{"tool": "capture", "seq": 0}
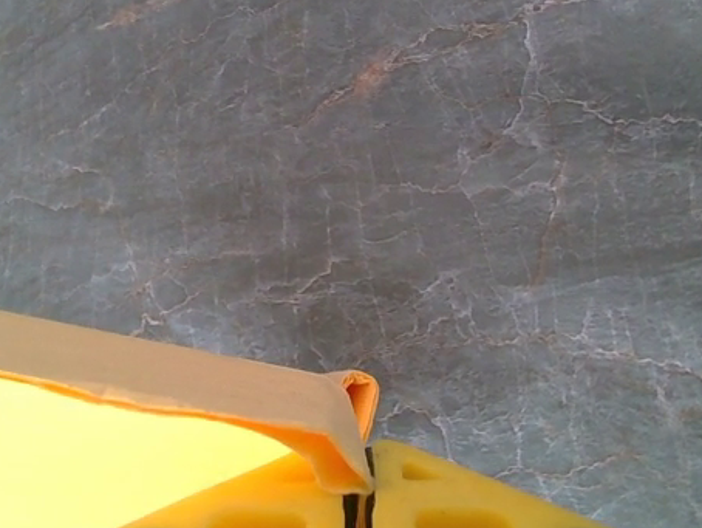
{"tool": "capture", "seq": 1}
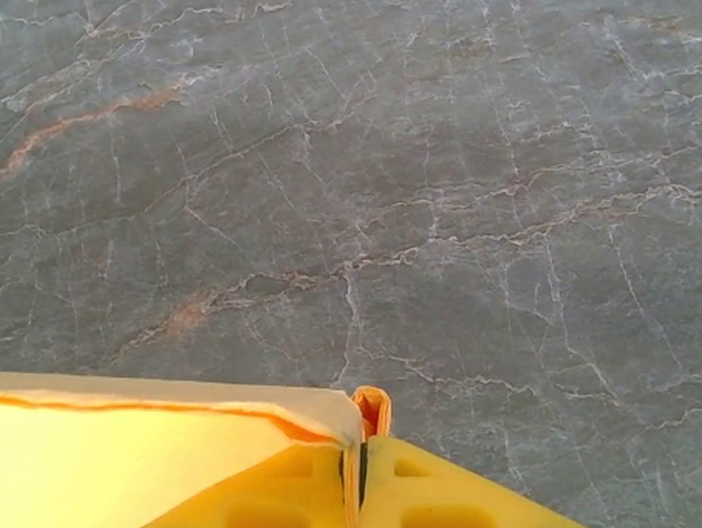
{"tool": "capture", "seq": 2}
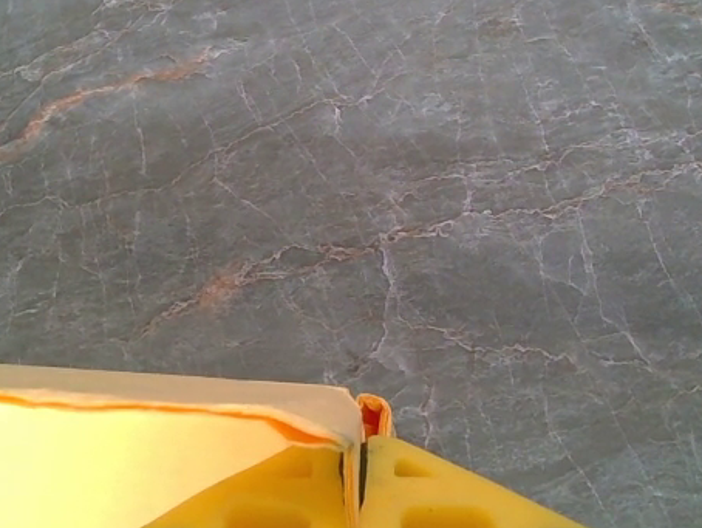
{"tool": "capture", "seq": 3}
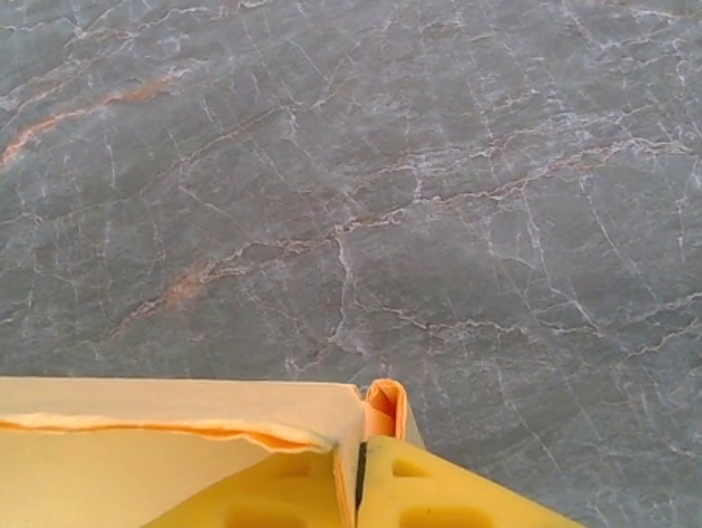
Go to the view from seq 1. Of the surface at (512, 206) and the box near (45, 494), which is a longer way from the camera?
That's the surface at (512, 206).
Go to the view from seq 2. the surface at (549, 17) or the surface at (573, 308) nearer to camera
Pretty sure it's the surface at (573, 308).
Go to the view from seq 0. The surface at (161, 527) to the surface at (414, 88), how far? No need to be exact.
Roughly 18 centimetres in a straight line.
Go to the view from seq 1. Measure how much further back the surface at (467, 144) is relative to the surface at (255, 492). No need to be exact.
Around 15 centimetres, I think.
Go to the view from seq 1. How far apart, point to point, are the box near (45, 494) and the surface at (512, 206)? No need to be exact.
I'd say 17 centimetres.
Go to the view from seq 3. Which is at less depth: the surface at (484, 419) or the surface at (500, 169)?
That would be the surface at (484, 419).
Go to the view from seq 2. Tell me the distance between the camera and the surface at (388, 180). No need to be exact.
Roughly 23 centimetres from the viewpoint.
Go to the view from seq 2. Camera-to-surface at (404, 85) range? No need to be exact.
It's roughly 24 centimetres from the lens.
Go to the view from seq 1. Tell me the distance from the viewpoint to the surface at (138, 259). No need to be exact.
Close to 23 centimetres.
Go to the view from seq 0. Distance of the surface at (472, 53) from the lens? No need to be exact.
The depth is 21 centimetres.
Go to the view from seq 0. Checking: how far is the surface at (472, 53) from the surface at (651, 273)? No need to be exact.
roughly 10 centimetres
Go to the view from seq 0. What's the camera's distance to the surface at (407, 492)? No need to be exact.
7 centimetres.
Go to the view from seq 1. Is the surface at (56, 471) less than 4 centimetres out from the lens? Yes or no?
no
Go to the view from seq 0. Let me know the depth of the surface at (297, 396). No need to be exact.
Depth: 8 centimetres.
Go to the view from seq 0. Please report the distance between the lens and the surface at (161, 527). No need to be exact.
The depth is 7 centimetres.
